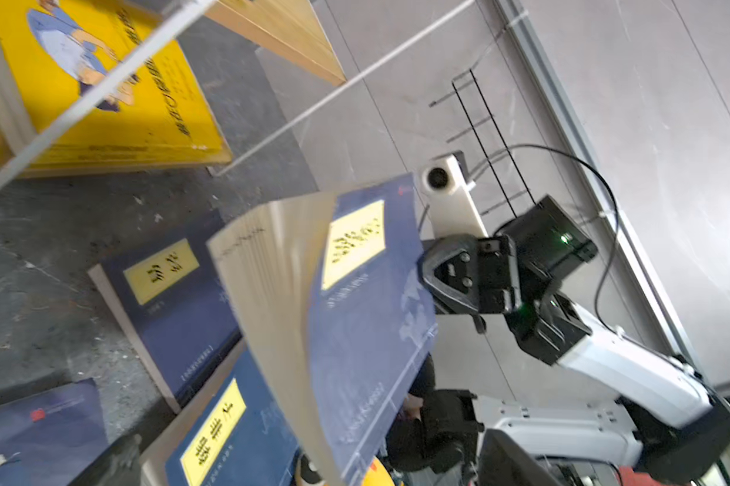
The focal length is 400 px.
Q1. If a background remover erased everything farther away than the nearer of the labelled navy book at pixel (315, 258) and the yellow book at pixel (44, 33), would the labelled navy book at pixel (315, 258) be erased?
A1. no

Q2. From the camera's view, does putting your hand on the right side of the labelled navy book at pixel (315, 258) and pushing move the labelled navy book at pixel (315, 258) toward the yellow book at pixel (44, 33)?
A2. yes

Q3. Measuring in pixels up from the bottom edge of the photo, is the yellow book at pixel (44, 33) at a lesser height than the labelled navy book at pixel (315, 258)?
A3. no

Q4. Which way should a wrist camera swing, left or right, to re-center its view from the labelled navy book at pixel (315, 258) to the yellow book at pixel (44, 33)?
A4. left

Q5. Assuming the yellow book at pixel (44, 33) and the labelled navy book at pixel (315, 258) were identical in real size, which would cover fewer pixels, the labelled navy book at pixel (315, 258) or the yellow book at pixel (44, 33)?
A5. the yellow book

